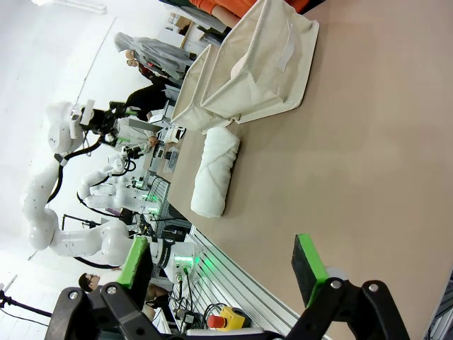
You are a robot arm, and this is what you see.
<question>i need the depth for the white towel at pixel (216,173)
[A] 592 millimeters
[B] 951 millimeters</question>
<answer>A</answer>
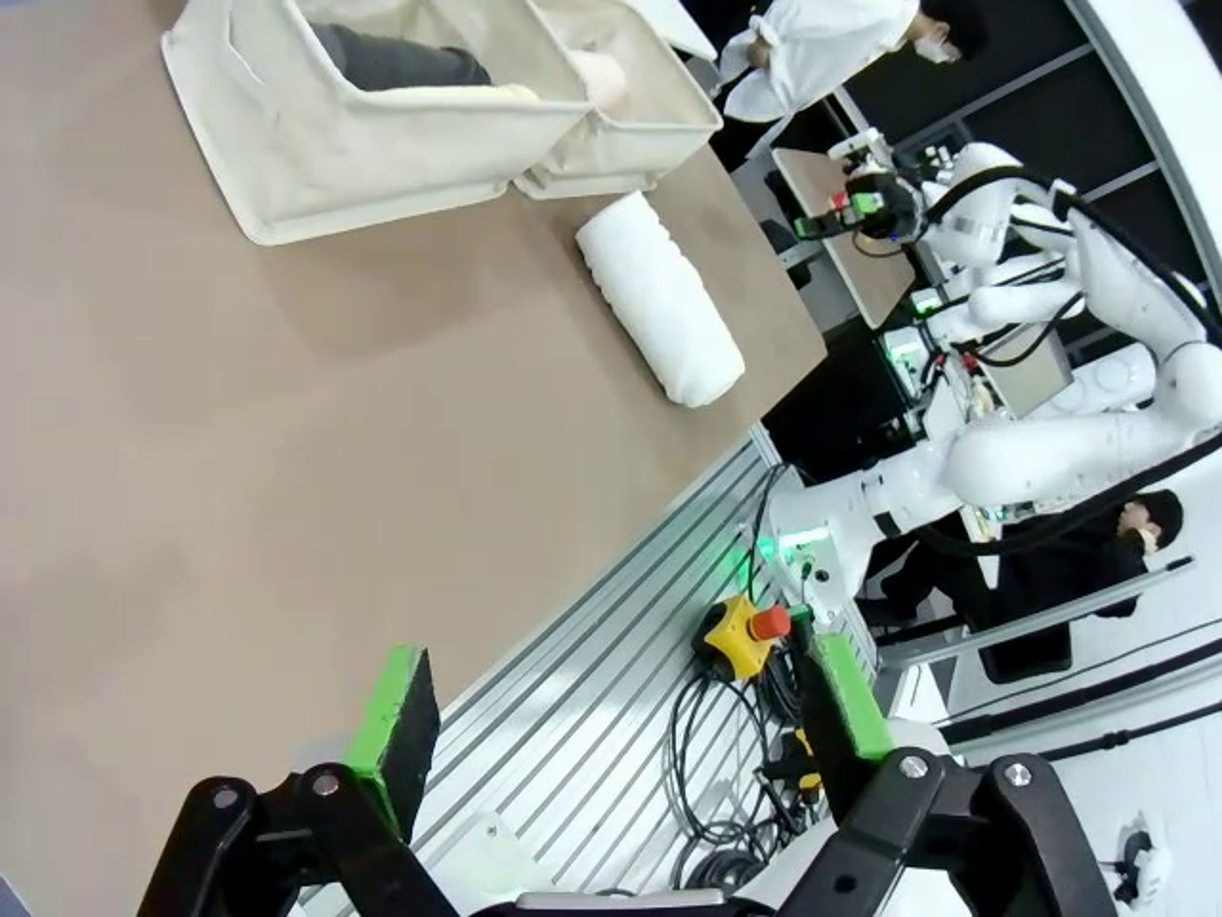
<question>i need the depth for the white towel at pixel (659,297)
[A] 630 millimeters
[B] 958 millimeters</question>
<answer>A</answer>
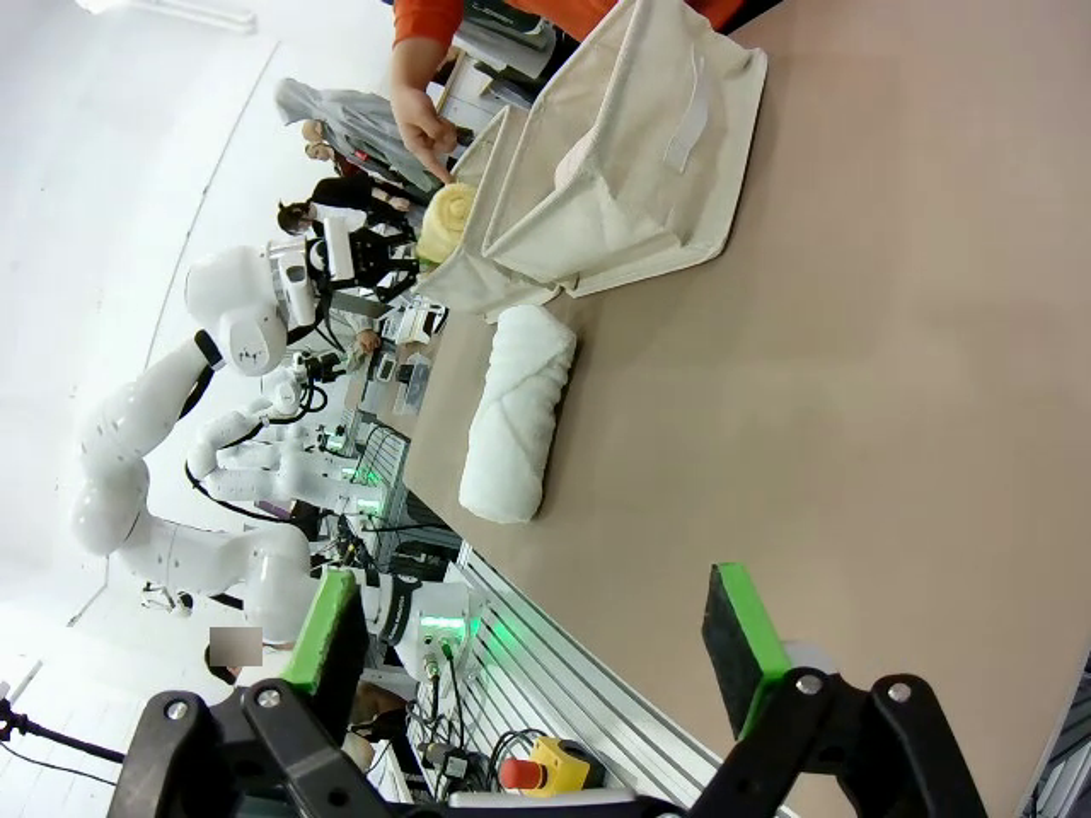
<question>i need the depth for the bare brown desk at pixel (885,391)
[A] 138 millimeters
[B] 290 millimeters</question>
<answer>B</answer>
